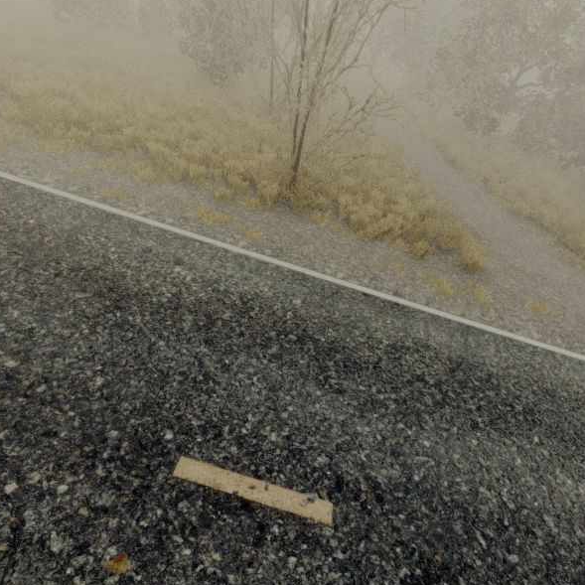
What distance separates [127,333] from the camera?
384 centimetres

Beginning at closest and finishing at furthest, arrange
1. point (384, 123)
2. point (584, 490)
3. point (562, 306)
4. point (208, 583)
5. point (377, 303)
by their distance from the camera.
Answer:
point (208, 583)
point (584, 490)
point (377, 303)
point (562, 306)
point (384, 123)

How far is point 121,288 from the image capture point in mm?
4352

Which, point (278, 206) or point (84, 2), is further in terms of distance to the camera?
point (84, 2)

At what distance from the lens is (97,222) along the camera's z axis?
5.33 m

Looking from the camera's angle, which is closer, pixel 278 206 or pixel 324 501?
pixel 324 501

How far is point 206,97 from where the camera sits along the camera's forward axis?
12040mm

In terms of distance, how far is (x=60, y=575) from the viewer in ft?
7.44

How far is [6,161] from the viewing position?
6.35 m

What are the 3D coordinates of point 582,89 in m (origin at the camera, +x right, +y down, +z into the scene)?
(13.26, -9.26, 14.58)

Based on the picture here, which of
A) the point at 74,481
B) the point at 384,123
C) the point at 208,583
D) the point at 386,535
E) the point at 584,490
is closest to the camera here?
the point at 208,583

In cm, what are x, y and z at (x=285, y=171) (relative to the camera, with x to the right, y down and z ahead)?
(-18, -315, 830)

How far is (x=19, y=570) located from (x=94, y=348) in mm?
1932

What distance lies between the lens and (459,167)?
14525mm

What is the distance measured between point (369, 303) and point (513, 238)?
7.51 metres

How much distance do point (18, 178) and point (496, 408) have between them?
8.69m

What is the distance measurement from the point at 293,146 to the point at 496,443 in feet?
22.9

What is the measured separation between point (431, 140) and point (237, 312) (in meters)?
17.4

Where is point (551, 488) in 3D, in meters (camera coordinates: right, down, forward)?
(2.98, 2.25, 3.63)

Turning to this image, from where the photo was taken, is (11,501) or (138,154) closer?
(11,501)

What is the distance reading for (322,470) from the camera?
3194mm

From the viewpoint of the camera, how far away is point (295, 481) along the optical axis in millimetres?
3062

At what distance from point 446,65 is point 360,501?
74.7 ft
